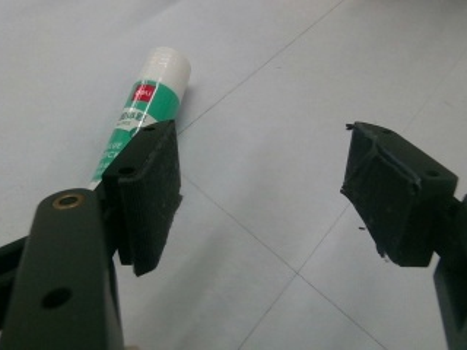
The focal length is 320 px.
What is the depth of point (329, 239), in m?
0.15
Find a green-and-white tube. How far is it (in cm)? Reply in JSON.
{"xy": [155, 98], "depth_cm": 15.3}
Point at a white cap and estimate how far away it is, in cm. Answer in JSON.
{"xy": [165, 69], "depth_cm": 16.2}
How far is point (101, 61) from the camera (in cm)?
19.4
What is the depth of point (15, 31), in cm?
20.3
